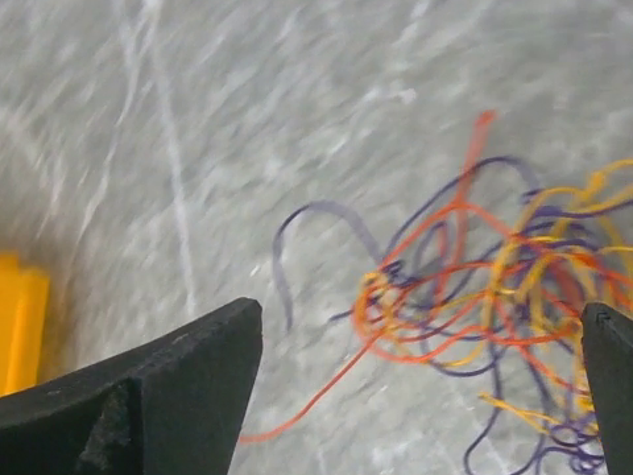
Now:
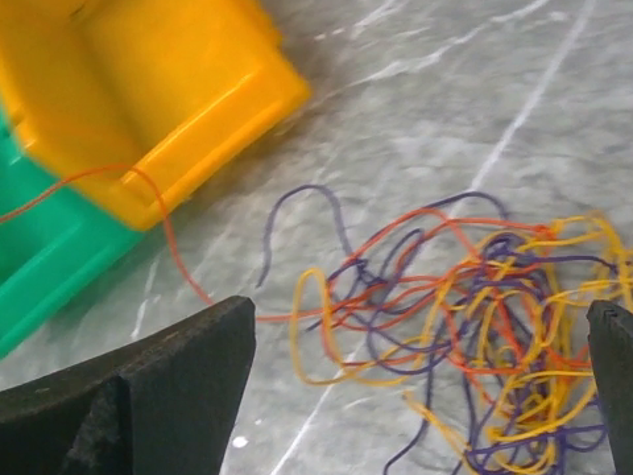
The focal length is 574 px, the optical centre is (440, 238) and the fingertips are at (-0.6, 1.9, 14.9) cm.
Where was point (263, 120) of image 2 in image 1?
[26, 316]
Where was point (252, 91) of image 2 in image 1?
out of view
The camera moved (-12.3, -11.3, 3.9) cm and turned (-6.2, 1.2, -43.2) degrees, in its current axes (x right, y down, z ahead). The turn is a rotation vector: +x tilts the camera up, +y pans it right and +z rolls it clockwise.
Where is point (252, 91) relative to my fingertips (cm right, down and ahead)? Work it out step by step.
Same point in image 1: out of view, so can't triangulate
Depth by eye ≈ 28.3 cm
Right of the camera = (x − centre x) × depth / focal length = (252 − 440) × 28.3 / 574 = -9.3 cm
Down from the camera = (y − centre y) × depth / focal length = (91 − 238) × 28.3 / 574 = -7.2 cm
From the fingertips = (right, down, depth) − fingertips = (-9.3, -7.2, 28.3) − (-0.6, 1.9, 14.9) = (-8.7, -9.1, 13.4) cm
Between the fingers? no
